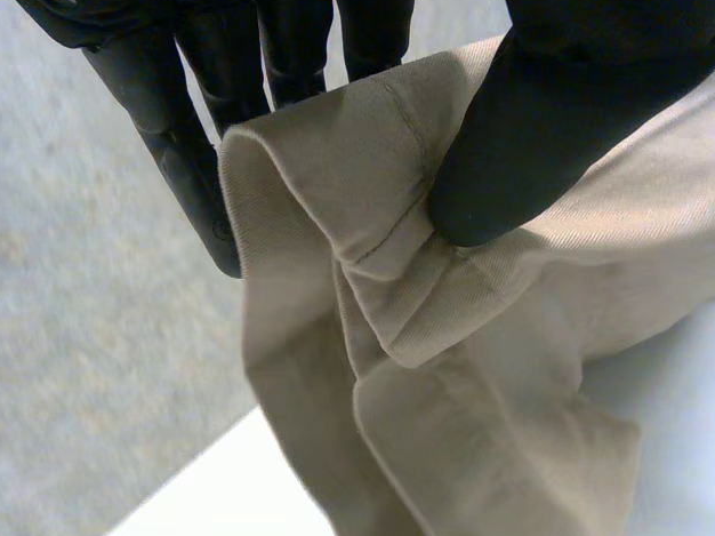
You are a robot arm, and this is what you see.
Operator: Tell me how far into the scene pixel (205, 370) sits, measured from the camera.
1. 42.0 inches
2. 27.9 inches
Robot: 2. 27.9 inches
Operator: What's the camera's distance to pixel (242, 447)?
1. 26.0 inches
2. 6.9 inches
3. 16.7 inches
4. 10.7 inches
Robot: 1. 26.0 inches
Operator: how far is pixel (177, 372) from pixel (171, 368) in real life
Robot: 0.4 inches
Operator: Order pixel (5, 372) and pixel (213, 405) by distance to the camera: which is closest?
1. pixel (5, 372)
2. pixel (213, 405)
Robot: 1. pixel (5, 372)
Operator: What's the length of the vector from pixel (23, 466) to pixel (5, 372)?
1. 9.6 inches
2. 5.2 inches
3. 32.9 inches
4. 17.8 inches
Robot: 2. 5.2 inches
